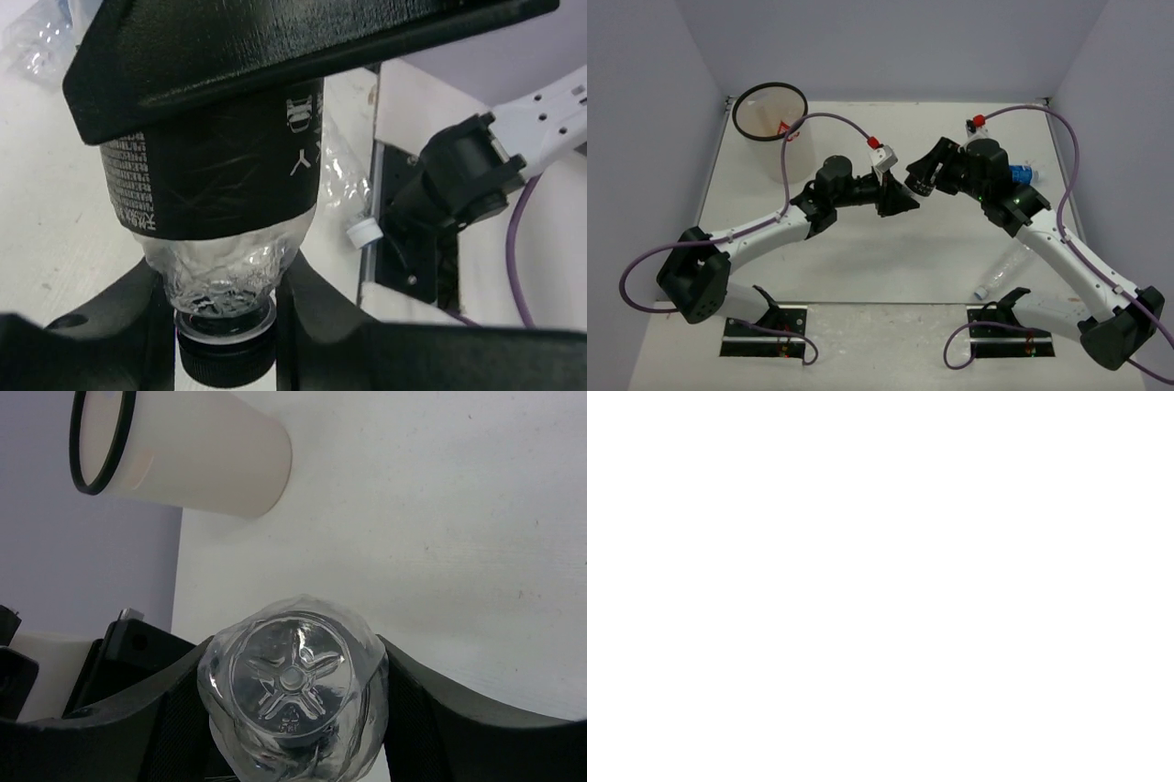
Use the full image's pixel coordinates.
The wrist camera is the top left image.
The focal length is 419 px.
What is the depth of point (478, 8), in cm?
6.3
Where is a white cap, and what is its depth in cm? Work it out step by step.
Location: (364, 234)
Edges: (351, 240), (378, 225)
Size in pixels = √((378 − 351)² + (240 − 225)²) = 31 px
Real size ≈ 3.1 cm
Distance = focal length × real size ÷ size in pixels = 419 × 3.1 ÷ 31 = 41.9 cm
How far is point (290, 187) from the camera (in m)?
0.094
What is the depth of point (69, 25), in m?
0.458
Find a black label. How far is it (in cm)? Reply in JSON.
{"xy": [212, 178], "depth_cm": 8.7}
